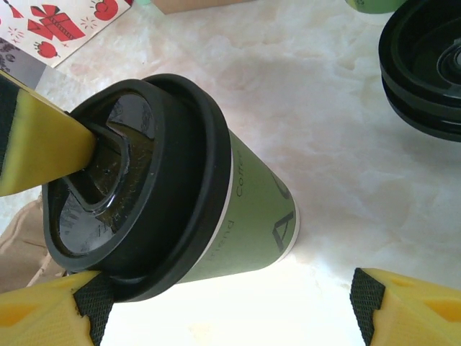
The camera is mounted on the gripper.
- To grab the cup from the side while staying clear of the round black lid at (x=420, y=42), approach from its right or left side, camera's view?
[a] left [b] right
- [a] left
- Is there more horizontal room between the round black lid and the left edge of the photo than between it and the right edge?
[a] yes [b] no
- [a] yes
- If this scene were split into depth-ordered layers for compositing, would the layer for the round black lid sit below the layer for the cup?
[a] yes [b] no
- [a] yes
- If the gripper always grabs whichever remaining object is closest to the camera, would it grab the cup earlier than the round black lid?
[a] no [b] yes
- [b] yes
